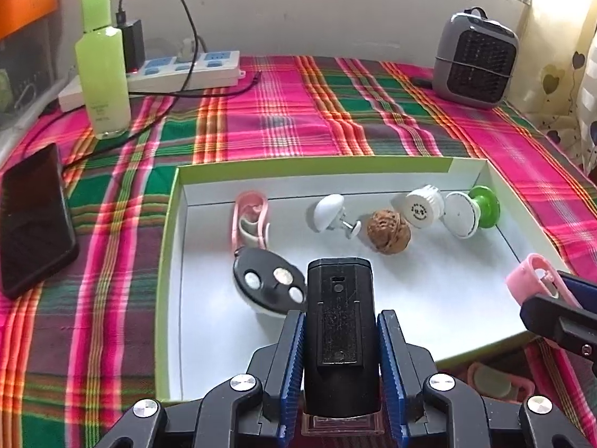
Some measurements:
Flicking between left and right images of a stereo camera here, which would appear to jump less: the grey heater or the white cap at pixel (424, 207)?
Answer: the grey heater
With two side-by-side cameras at this spot, which would have the bigger pixel offset between views: the grey heater or the black block at pixel (339, 343)?
Answer: the black block
Looking at a transparency of this image from the side where it reads correctly, is the green bottle at pixel (102, 73) to the right or left?
Answer: left
For a person standing where the camera is and facing the same way, which hand, right or left, is nearer to the green bottle at pixel (102, 73)?
Answer: left
Sorting the black key fob and the walnut by pixel x in ascending order, which comes first, the walnut or the black key fob?
Answer: the black key fob
Suppose the black key fob is dragged straight away from the grey heater. Which way does it move in the camera's view, right or left?
Answer: left
